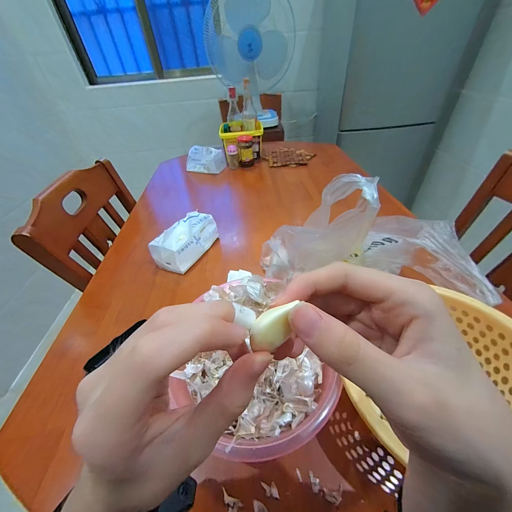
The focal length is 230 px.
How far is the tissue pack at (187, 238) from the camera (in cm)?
57.1
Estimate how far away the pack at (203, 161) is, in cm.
98.0
